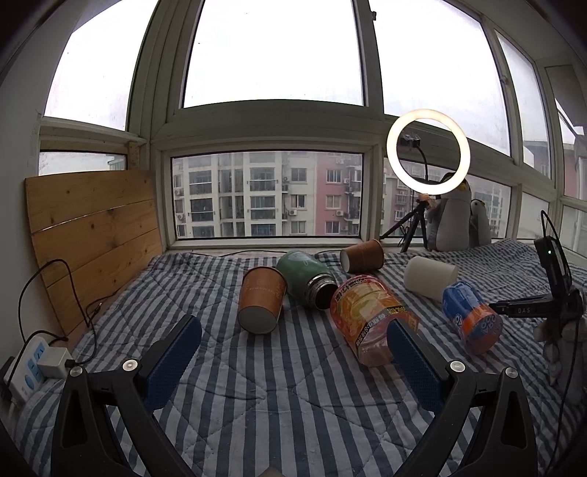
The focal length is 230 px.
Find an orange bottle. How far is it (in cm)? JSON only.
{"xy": [371, 319], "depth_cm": 21.7}
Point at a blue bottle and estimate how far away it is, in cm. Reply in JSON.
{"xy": [471, 319], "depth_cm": 21.9}
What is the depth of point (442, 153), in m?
0.616
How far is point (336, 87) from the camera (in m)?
0.578
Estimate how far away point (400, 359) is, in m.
0.091
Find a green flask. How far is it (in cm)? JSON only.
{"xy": [306, 278], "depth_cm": 34.9}
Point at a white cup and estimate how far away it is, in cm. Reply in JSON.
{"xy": [431, 276], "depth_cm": 35.6}
